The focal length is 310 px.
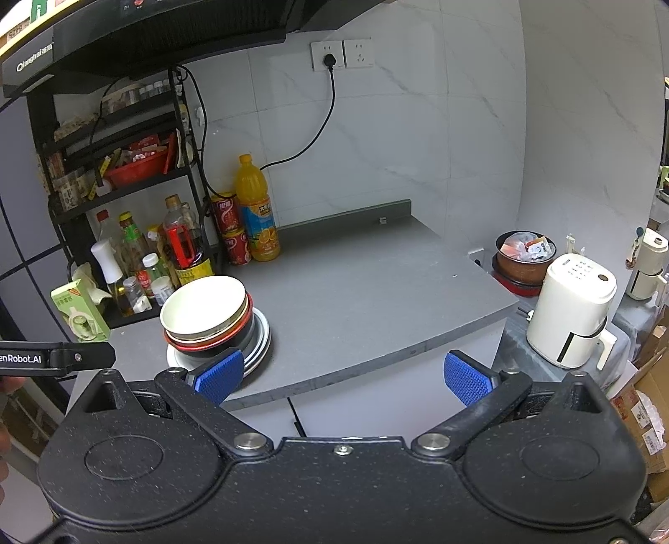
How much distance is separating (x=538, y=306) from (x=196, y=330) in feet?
2.519

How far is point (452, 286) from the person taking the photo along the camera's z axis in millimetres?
623

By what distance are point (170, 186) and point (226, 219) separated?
18.1 cm

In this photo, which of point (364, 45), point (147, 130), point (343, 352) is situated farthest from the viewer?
point (364, 45)

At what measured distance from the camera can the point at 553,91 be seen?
0.733 m

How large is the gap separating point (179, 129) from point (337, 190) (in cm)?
45.9

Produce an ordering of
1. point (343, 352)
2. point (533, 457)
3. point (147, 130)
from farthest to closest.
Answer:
point (147, 130) > point (343, 352) > point (533, 457)

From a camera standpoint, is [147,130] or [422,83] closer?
[147,130]

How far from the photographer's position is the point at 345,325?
0.562m

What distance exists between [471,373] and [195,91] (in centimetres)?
78.6

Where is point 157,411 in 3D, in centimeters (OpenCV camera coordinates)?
(-5.6, 4.0, 7.5)

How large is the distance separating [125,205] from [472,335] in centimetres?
87.8

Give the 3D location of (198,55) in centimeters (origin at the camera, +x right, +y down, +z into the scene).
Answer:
(-32.3, -49.1, 50.6)

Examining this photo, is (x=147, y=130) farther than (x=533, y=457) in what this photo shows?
Yes

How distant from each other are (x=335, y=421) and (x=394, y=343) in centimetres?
20.4

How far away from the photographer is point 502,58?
2.479 feet

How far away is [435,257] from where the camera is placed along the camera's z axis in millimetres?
720

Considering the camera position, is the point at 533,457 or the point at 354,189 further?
the point at 354,189

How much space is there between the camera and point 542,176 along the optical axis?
93.5 centimetres

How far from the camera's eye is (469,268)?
2.191 feet

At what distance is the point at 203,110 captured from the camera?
57.3 cm

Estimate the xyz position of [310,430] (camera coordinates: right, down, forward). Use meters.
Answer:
(-0.066, 0.306, 0.559)

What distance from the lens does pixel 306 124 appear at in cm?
72.5
